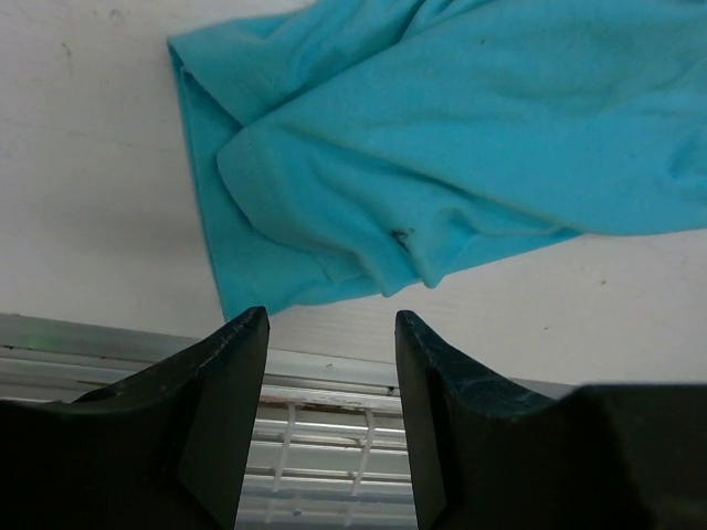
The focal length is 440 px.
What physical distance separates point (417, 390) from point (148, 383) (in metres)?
0.056

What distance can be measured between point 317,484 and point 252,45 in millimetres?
250

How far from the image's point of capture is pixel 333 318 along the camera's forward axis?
21.7cm

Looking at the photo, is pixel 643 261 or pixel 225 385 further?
pixel 643 261

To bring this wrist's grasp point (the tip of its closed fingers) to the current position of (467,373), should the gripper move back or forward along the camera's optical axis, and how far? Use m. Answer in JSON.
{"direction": "back", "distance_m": 0.062}

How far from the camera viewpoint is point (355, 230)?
0.604ft

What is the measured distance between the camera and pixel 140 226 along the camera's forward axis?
18.4 centimetres

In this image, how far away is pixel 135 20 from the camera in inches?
5.91

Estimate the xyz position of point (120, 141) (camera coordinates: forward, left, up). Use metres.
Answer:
(0.168, 0.087, 0.050)

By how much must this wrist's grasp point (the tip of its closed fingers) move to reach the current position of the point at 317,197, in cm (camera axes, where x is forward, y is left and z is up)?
(2.5, 0.6, 4.6)

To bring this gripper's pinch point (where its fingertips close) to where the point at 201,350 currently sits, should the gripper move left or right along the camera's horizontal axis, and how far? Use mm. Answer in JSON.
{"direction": "left", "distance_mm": 29}

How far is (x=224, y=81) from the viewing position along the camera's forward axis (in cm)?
15.2

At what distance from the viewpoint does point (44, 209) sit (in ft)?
0.577

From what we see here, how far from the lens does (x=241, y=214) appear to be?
0.603 ft

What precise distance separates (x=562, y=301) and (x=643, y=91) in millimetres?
106

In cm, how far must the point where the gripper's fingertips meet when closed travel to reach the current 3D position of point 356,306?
6.7

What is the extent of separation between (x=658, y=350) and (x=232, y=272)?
0.251 meters

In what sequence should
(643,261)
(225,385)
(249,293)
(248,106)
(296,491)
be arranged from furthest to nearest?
(296,491), (643,261), (249,293), (248,106), (225,385)

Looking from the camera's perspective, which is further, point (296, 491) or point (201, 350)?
point (296, 491)

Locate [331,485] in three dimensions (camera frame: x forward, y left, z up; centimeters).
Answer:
(27.8, 0.9, -13.9)

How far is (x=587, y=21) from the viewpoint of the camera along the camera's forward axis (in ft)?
0.517

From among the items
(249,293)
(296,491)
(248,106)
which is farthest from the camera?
(296,491)

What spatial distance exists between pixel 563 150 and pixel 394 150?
78 millimetres

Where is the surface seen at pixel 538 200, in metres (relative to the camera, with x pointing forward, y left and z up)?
(0.197, -0.088, 0.031)

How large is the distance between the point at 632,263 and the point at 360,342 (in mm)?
148

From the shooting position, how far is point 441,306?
0.222 m

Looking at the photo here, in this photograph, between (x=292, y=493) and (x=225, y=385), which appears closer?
(x=225, y=385)
